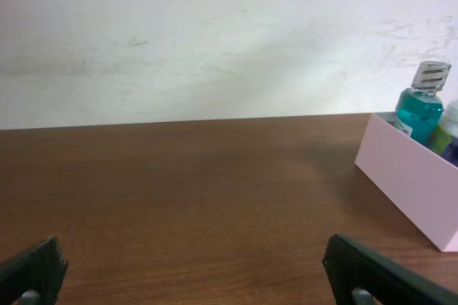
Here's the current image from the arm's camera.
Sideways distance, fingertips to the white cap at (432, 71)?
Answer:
For the white cap at (432, 71): 29.6 centimetres to the right.
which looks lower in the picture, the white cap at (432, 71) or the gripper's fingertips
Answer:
In the picture, the gripper's fingertips appear lower than the white cap at (432, 71).
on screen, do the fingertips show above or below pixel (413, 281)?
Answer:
In the shot, the fingertips are above pixel (413, 281).
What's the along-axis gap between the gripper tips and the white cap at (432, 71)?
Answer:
Estimated 28.3 centimetres.
